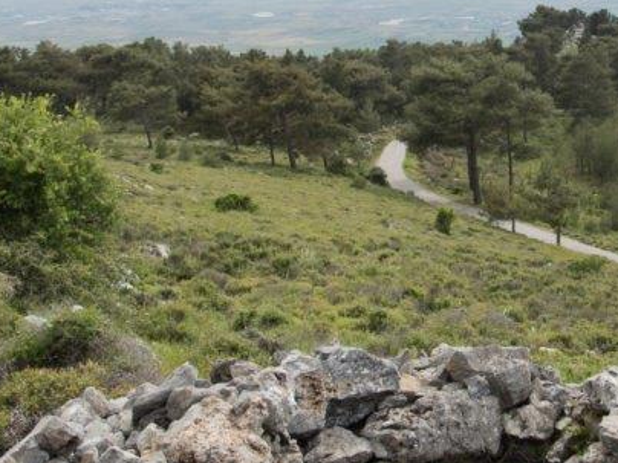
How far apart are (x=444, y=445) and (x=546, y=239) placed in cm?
4089

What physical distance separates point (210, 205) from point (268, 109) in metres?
21.9

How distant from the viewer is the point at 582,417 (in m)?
8.11

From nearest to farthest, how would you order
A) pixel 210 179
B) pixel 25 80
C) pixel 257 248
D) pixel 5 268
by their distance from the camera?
pixel 5 268
pixel 257 248
pixel 210 179
pixel 25 80

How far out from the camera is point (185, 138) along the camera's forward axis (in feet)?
220

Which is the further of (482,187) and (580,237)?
(482,187)

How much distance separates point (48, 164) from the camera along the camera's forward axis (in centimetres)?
1540

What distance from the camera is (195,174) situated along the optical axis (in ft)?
147

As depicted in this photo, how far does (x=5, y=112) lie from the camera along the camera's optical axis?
15933 millimetres

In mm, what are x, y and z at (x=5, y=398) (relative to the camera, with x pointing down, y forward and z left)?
(1561, 8540, 2797)

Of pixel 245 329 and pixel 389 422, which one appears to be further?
pixel 245 329

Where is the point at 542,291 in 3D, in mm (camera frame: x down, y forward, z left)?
(1876, 25026, -7281)

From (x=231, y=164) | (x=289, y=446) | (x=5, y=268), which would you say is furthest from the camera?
(x=231, y=164)

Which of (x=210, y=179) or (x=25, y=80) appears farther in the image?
(x=25, y=80)

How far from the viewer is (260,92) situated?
56820 millimetres

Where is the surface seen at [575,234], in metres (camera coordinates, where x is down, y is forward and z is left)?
(0.22, 48.64, -16.33)

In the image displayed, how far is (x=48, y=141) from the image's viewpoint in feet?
51.5

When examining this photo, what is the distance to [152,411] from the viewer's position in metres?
7.91

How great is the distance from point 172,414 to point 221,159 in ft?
161

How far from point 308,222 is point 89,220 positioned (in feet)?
57.9

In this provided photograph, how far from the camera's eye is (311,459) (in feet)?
25.8

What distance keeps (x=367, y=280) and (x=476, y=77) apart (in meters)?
34.9

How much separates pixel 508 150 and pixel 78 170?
147ft
